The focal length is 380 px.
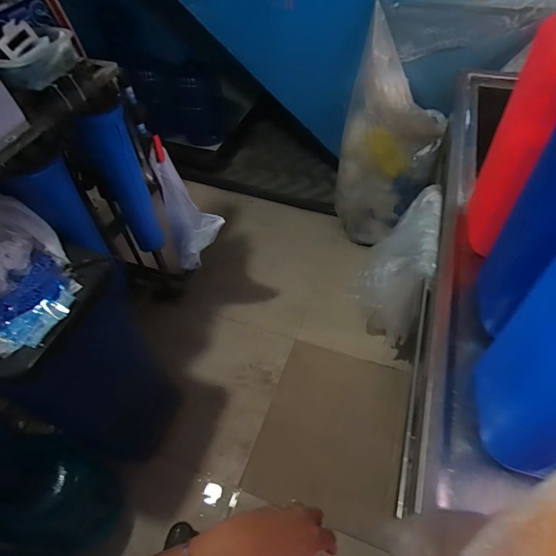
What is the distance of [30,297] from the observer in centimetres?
82.3

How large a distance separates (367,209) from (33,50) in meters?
1.29

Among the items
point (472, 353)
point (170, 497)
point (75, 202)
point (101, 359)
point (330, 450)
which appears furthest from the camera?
point (101, 359)

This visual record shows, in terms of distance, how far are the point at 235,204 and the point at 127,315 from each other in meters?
0.88

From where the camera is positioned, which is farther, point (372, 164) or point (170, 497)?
point (372, 164)

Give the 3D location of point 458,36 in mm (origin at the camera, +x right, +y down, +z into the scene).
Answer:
(627, -836, 1333)

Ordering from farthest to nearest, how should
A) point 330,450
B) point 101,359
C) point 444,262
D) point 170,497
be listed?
point 101,359, point 330,450, point 170,497, point 444,262

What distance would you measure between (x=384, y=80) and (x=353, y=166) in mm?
346

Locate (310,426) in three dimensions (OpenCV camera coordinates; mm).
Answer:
(129, 582, 1504)

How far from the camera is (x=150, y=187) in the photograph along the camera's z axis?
126.7cm

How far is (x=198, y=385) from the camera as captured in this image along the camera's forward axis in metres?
1.43

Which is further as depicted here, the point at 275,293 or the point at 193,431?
the point at 275,293

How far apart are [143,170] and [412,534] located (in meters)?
1.13

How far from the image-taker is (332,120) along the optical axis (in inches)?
75.25

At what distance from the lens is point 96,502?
1.13 metres

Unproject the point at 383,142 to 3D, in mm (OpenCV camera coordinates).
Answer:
(398, -514, 1456)

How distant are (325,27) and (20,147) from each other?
1.34 m

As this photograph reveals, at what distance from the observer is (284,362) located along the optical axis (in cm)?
156.7

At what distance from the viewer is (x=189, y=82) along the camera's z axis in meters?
2.08

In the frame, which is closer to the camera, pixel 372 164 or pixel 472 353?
pixel 472 353

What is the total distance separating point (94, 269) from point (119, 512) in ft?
2.65

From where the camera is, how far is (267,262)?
6.605 ft

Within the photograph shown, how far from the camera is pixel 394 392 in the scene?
1.60 metres
